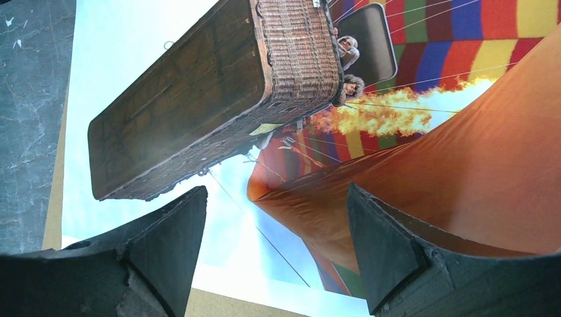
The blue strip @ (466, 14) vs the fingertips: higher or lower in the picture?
Higher.
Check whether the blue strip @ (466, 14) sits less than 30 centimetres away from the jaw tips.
Yes.
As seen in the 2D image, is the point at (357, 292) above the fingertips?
No.
